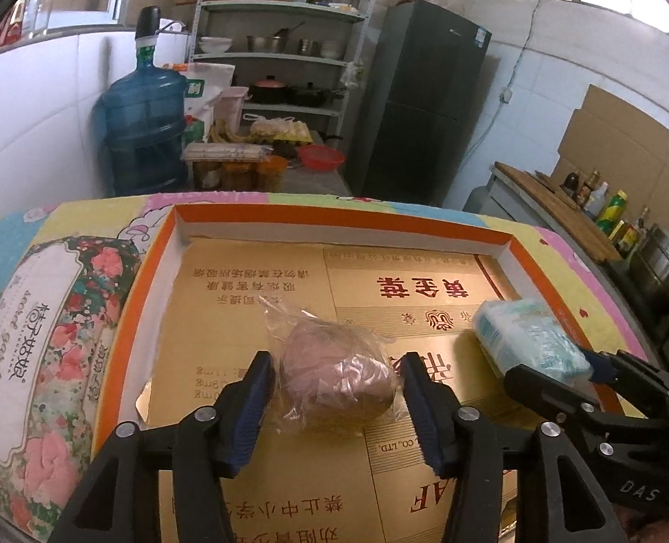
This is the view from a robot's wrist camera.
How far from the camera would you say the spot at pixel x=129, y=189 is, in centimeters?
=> The camera is 68.9 centimeters from the spot at pixel x=129, y=189.
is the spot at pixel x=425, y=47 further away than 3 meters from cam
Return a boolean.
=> False
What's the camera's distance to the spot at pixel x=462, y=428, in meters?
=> Roughly 0.067 meters.
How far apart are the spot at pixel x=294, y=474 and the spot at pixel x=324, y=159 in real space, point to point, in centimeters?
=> The distance is about 106.1 centimeters.
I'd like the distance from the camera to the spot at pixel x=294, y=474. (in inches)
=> Somewhere near 3.9 inches.
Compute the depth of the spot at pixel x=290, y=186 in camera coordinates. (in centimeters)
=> The spot at pixel x=290, y=186 sits about 88.8 centimeters away.
